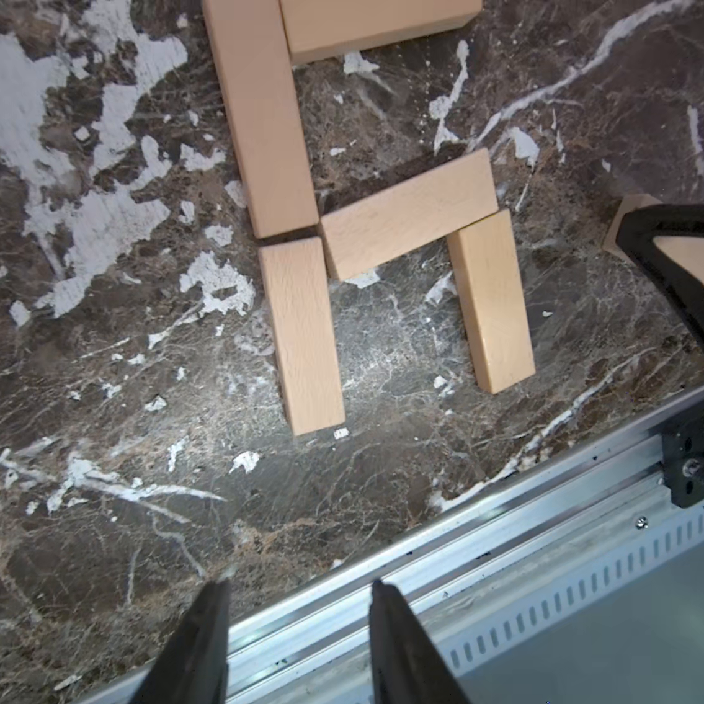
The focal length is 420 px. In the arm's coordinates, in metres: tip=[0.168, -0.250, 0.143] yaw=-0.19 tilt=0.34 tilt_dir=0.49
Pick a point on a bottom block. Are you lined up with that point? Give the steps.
Bottom block: at (291, 262)
Where the gripper would land: (235, 409)
Gap right in the picture ≈ 0.026 m
Gap up in the picture ≈ 0.070 m
Picture right, in the arm's axes = (cos(yaw), sin(yaw)) = (cos(-0.19), sin(-0.19)) = (0.982, -0.189)
Picture up, in the arm's axes = (-sin(yaw), cos(yaw)) = (0.189, 0.982)
Move = gap right * picture right + gap up * picture up = 0.026 * (0.982, -0.189) + 0.070 * (0.189, 0.982) = (0.039, 0.064) m
Goal = tip + move = (0.168, -0.250) + (0.039, 0.064) = (0.207, -0.186) m
Distance to move = sqrt(0.039^2 + 0.064^2) = 0.075 m
Lined up (within 0.02 m)? 0.075 >= 0.02, so no
